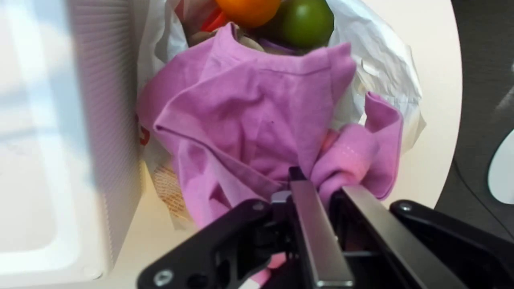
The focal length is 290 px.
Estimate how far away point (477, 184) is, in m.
1.592
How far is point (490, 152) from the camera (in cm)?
151.7
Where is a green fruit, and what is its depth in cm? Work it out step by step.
Pixel: (307, 22)
Edges: (274, 24), (333, 24)
Size in pixels = 333 − 274 = 59 px
Physical size ≈ 6.6 cm
Distance = focal length × physical size / size in pixels = 290 × 6.6 / 59 = 32.4 cm
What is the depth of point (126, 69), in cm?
31.8
